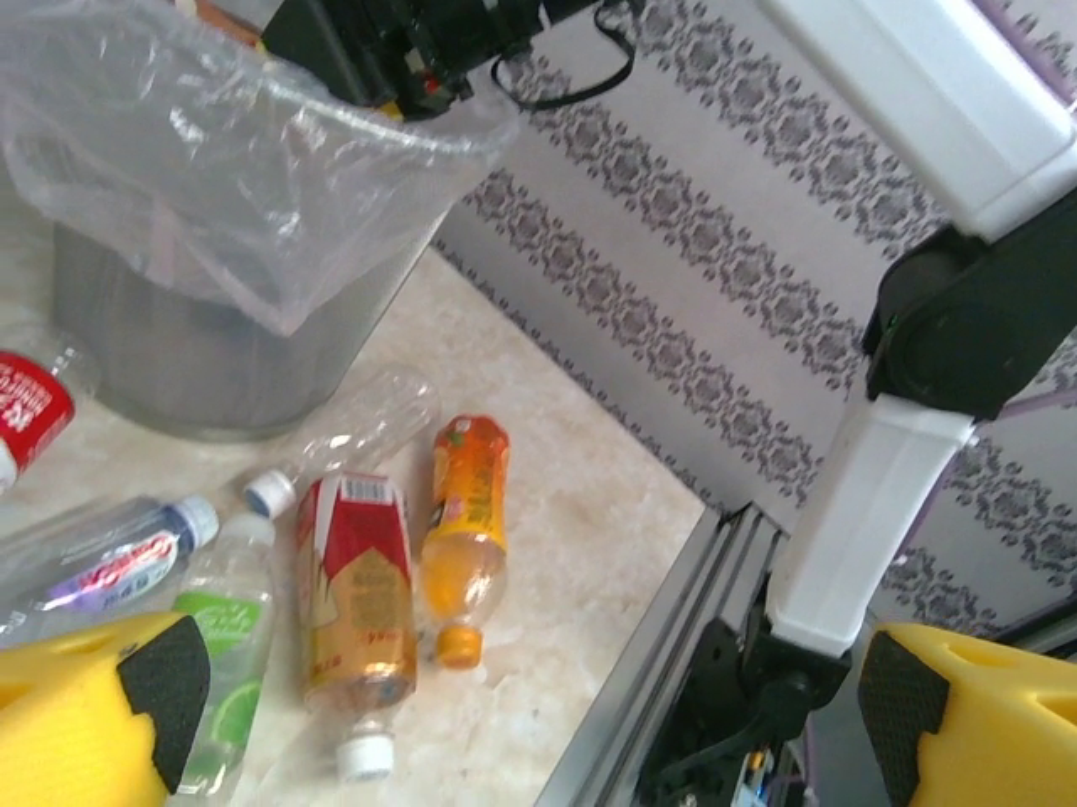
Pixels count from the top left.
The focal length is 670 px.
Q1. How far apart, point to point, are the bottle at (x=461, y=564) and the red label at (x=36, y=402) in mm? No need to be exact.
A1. I get 272 millimeters.

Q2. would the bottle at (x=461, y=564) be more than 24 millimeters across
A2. yes

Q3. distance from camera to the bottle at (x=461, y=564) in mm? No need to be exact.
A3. 458 millimeters from the camera.

